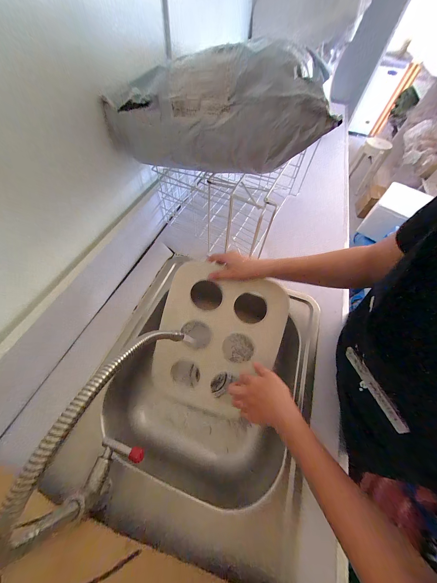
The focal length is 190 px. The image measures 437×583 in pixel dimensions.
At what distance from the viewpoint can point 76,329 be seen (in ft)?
1.38

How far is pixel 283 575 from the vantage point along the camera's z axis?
0.874ft

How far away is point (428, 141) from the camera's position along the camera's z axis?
154.4cm

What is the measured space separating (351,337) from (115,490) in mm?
499

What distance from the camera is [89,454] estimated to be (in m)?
0.34

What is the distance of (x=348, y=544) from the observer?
0.22 meters

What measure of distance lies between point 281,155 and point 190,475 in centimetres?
61.4

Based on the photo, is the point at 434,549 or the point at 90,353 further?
the point at 90,353

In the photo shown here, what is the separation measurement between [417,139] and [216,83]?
2362 millimetres

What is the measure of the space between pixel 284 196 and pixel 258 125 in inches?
19.34

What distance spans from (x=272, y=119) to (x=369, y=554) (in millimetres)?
545

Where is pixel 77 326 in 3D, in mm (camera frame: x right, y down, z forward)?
(-303, 76, 420)

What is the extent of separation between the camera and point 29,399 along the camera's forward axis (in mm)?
356

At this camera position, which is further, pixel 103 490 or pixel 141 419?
pixel 141 419

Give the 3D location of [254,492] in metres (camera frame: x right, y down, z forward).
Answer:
(0.071, 0.392, 0.378)

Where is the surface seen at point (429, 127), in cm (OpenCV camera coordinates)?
(175.8, -136.1, 159.3)

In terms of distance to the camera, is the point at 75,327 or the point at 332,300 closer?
the point at 75,327

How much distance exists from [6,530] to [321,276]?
57.2cm

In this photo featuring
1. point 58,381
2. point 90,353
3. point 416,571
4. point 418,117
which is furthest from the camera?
point 418,117

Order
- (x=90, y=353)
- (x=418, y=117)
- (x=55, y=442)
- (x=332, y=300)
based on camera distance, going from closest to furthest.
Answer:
(x=55, y=442), (x=90, y=353), (x=332, y=300), (x=418, y=117)

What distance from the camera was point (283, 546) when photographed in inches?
11.50

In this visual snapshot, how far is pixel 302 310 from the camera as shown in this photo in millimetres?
492

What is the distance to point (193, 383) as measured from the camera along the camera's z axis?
1.681ft
